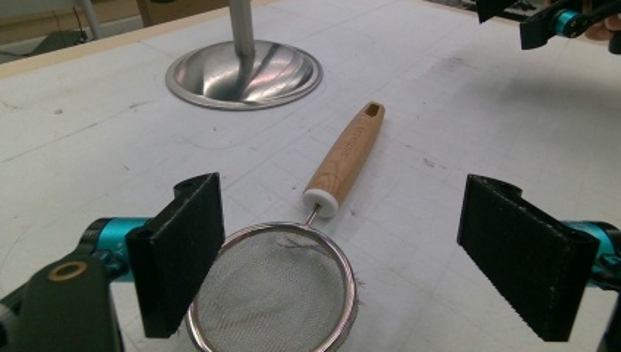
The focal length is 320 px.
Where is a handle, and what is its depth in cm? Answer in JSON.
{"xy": [330, 184], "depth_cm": 17.2}
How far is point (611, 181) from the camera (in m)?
0.216
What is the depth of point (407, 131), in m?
0.249
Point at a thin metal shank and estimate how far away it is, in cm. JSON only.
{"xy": [293, 229], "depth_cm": 15.7}
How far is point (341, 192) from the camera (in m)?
0.173
